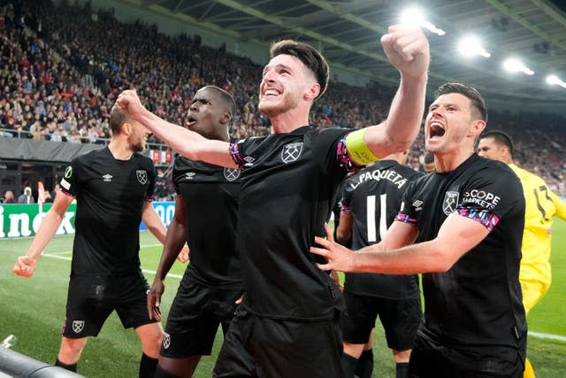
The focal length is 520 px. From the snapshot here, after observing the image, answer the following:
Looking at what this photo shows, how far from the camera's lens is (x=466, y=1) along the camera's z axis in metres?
24.8

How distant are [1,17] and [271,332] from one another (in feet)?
69.1

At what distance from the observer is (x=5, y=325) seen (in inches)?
236

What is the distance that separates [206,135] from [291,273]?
175 cm

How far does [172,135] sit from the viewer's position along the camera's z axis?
2.72 m

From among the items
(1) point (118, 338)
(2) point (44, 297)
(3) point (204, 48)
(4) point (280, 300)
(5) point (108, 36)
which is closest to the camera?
(4) point (280, 300)

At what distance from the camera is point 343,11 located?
2572 cm

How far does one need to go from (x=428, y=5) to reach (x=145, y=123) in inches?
982

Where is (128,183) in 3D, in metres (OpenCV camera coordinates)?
(-1.17, -0.04, 3.93)

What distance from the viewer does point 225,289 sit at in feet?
10.5

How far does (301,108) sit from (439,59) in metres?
36.2

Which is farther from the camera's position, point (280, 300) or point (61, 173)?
point (61, 173)

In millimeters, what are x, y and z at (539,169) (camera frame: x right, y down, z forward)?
(21920, -1660, 44250)

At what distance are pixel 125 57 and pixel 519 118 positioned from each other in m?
38.7

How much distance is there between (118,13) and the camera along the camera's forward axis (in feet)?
86.1

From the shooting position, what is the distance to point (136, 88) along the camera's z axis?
2269 centimetres

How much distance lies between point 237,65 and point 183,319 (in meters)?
28.3

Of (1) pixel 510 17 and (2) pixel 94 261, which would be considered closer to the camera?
(2) pixel 94 261

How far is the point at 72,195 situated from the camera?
386 centimetres

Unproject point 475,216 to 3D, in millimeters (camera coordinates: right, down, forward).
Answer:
(842, 120, 2270)

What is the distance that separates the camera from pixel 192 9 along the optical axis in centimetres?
2712

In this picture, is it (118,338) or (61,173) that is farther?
(61,173)

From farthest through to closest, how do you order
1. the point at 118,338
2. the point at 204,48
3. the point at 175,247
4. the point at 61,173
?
the point at 204,48
the point at 61,173
the point at 118,338
the point at 175,247
